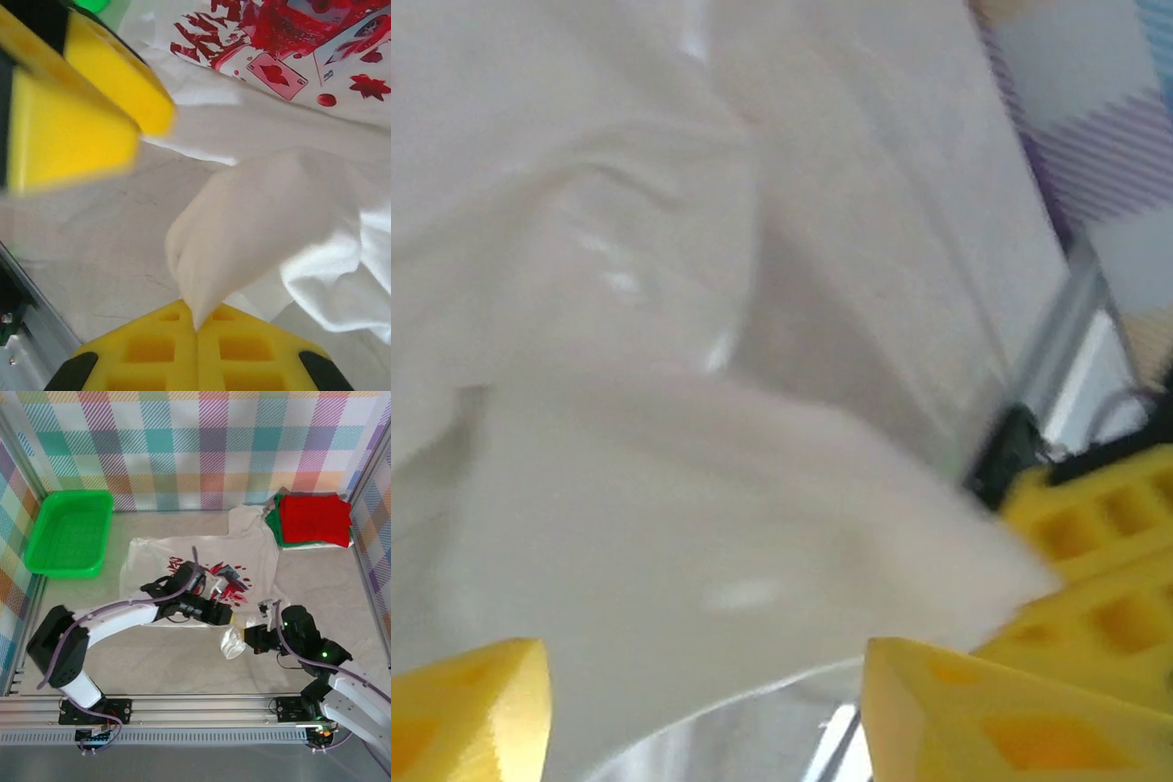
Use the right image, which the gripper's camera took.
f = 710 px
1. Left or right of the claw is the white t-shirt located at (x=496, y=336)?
Left
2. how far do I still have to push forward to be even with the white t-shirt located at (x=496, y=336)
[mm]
137 millimetres
